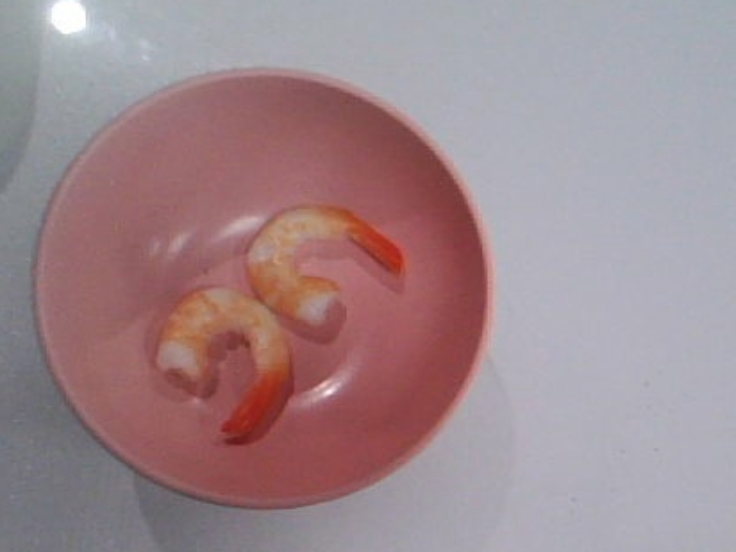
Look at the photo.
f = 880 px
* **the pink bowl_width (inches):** 5
